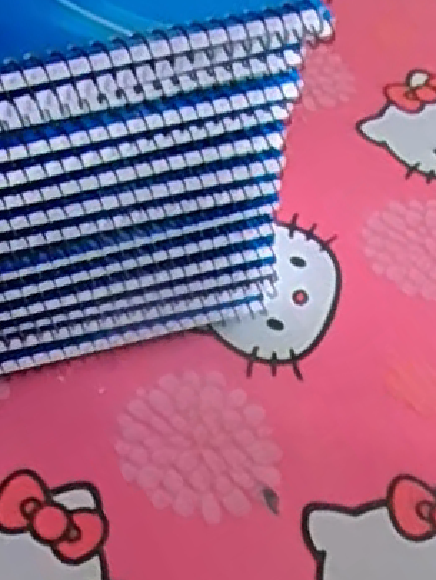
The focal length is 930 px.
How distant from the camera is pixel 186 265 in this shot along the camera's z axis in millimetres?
371

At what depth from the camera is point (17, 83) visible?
0.859ft

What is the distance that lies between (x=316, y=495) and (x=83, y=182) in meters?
0.149

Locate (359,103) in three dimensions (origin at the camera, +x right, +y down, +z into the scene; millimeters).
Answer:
(78, -104, 526)

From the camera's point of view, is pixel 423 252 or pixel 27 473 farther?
pixel 423 252

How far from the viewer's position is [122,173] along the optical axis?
1.061 ft

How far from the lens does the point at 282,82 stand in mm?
324

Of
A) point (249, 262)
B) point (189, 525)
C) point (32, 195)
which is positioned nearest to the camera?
point (32, 195)

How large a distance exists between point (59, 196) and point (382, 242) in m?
0.189

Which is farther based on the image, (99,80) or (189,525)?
(189,525)

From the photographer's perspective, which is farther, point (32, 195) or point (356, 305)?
point (356, 305)

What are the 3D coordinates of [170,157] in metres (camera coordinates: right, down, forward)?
(-0.017, -0.046, 0.327)

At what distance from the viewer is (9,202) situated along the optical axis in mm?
310

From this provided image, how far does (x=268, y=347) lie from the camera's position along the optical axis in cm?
40.5

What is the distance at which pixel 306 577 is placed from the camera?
13.24 inches

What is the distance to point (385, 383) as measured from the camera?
0.403 m

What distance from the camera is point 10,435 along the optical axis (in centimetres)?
36.4

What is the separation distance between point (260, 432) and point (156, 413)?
4.3 centimetres

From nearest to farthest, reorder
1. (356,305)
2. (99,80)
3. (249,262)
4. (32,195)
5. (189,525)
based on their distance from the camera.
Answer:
1. (99,80)
2. (32,195)
3. (189,525)
4. (249,262)
5. (356,305)

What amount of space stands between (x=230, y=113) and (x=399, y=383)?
148 mm

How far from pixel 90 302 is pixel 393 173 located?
195 millimetres

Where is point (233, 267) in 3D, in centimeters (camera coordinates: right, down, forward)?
(0.6, -0.9, 38.3)

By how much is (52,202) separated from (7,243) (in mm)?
23
